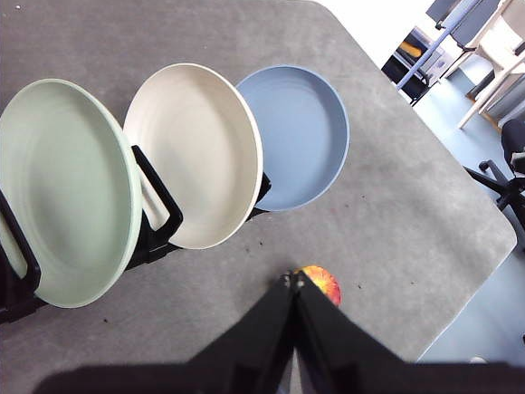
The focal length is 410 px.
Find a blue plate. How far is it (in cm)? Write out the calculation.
Pixel: (300, 112)
Opposite edges: (286, 65), (308, 202)
Span in pixels = sqrt((308 - 286)**2 + (202 - 65)**2) = 139 px
Real span ~ 18.8 cm
Distance = focal length * real span / span in pixels = 410 * 18.8 / 139 = 55.5 cm
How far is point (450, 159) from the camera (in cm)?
96.7
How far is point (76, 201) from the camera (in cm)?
38.8
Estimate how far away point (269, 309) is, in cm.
10.2
